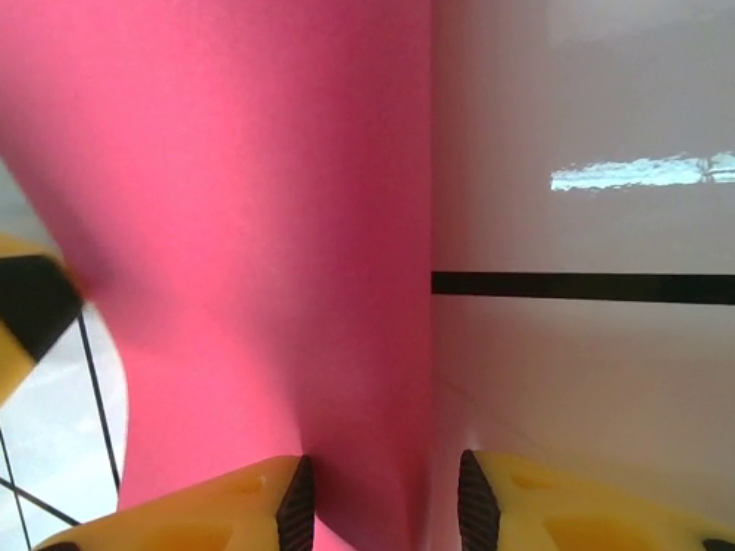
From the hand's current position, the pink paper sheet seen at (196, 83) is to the left.
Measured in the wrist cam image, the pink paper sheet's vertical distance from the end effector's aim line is 0.057 m up.
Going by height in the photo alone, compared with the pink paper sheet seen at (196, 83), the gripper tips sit lower.
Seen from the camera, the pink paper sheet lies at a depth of 0.096 m.
